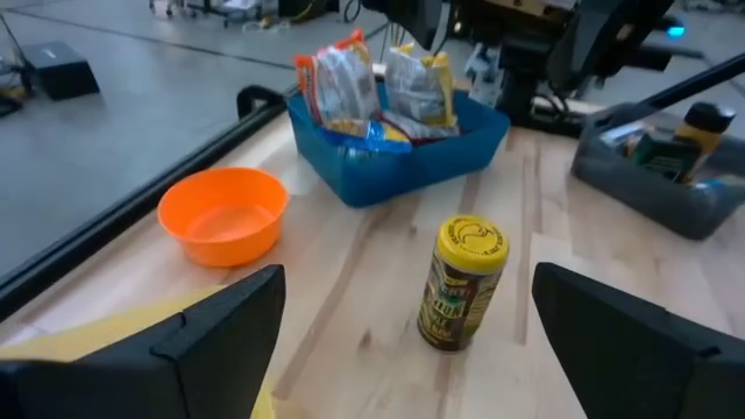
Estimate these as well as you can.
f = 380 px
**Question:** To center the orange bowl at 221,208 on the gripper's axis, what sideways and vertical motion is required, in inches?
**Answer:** To line the gripper up with the orange bowl at 221,208 in its own frame, it should move 7.1 in left and 3.2 in down.

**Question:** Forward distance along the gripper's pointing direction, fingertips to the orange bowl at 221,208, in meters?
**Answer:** Roughly 0.293 m ahead of the tips.

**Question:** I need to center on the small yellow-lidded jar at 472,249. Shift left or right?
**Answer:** Confirmed: right.

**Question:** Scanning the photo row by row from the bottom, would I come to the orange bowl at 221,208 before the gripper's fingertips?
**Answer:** No.

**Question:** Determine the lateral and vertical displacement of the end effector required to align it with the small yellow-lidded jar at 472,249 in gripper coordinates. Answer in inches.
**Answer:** Move the gripper 2.0 in right and 2.0 in down.

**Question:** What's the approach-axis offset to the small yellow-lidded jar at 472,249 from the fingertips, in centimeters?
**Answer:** 12.7 cm ahead.

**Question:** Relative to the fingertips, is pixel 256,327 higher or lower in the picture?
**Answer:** Pixel 256,327 is lower in the picture.

